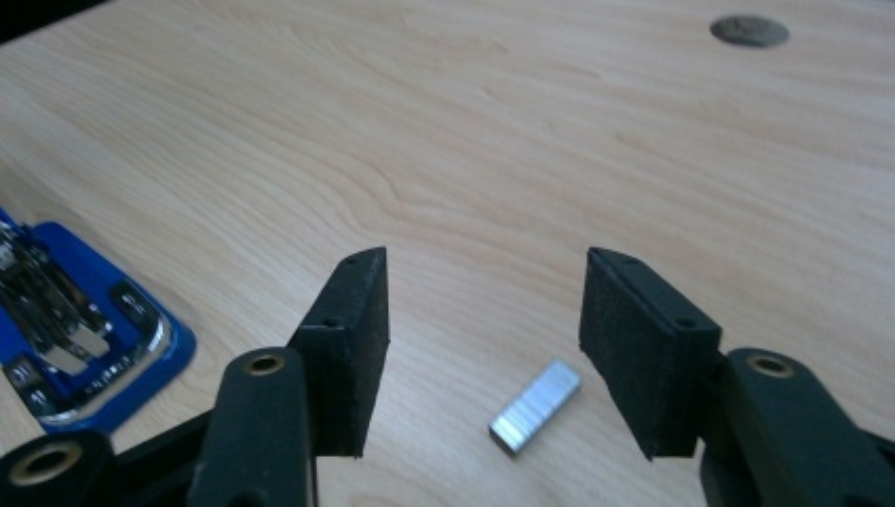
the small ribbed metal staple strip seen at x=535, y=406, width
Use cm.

1.2 cm

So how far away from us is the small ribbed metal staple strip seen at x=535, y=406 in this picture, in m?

0.158 m

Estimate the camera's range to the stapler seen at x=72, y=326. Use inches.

6.7 in

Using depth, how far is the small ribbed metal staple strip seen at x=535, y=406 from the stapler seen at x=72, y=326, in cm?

17.2 cm

